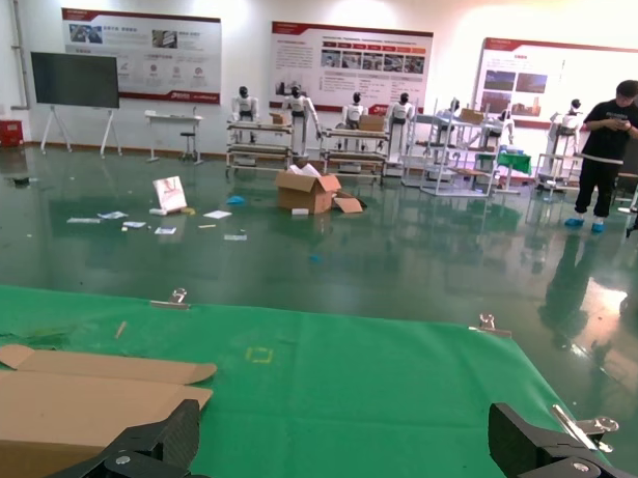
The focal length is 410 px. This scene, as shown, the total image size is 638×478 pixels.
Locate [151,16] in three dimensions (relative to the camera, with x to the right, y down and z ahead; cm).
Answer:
(-277.7, -370.9, 668.4)

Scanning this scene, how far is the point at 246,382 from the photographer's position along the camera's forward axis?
568mm

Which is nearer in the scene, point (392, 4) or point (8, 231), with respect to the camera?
point (8, 231)

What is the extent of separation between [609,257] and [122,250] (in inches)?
177.42

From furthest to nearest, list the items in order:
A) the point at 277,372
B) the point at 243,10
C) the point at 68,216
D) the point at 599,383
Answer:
the point at 243,10 > the point at 68,216 > the point at 599,383 > the point at 277,372

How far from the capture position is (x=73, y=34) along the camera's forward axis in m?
6.739

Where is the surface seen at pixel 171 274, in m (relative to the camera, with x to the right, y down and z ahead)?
(-1.049, 0.251, 2.892)

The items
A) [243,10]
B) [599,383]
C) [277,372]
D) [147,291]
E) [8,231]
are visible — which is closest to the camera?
[277,372]

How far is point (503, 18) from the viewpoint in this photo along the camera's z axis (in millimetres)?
6712

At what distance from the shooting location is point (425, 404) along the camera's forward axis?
54.3 cm

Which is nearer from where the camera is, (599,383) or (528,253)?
(599,383)

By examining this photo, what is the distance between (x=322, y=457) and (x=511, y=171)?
7.573 metres

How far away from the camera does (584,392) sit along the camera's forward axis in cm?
193.5

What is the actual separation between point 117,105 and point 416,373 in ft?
25.338

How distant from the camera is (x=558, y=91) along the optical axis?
678.8 centimetres

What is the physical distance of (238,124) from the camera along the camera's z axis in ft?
22.588

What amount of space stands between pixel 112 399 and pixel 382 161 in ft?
23.072

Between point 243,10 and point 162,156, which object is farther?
point 162,156

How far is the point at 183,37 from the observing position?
678.1 cm

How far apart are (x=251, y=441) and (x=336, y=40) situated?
24.227 feet

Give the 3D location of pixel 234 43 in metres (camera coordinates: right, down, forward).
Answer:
(-1.433, -3.341, 6.880)

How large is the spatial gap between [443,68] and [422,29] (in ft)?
2.441

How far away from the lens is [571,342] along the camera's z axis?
2.385 meters
